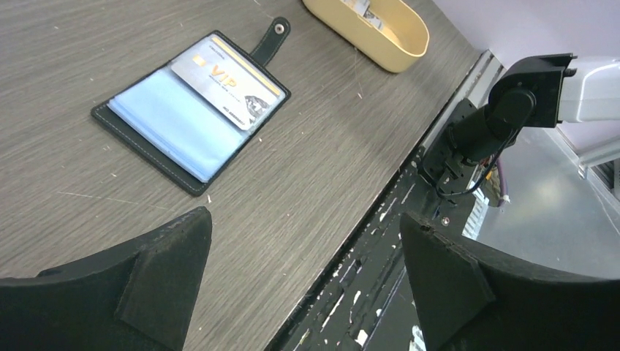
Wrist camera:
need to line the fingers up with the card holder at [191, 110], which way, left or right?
Left

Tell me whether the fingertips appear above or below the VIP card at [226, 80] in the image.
Below

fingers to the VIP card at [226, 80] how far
Roughly 20.0 cm

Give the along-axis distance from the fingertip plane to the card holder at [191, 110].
Roughly 13.8 cm

